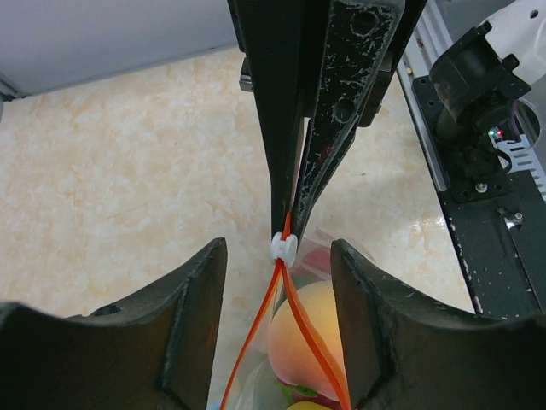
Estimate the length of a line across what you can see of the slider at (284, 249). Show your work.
Physical size ≈ 1.2 cm
Opposite edges: (271, 248), (296, 251)
Size in pixels = √((296 - 271)² + (251 - 248)²) = 25 px
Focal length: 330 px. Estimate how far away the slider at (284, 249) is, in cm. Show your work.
Distance = focal length × physical size / size in pixels = 330 × 1.2 / 25 = 15.8 cm
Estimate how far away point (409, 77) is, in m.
0.501
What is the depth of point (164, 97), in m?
0.568
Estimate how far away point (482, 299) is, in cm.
38.1
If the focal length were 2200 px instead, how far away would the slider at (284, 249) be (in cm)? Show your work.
Distance = focal length × physical size / size in pixels = 2200 × 1.2 / 25 = 105.6 cm
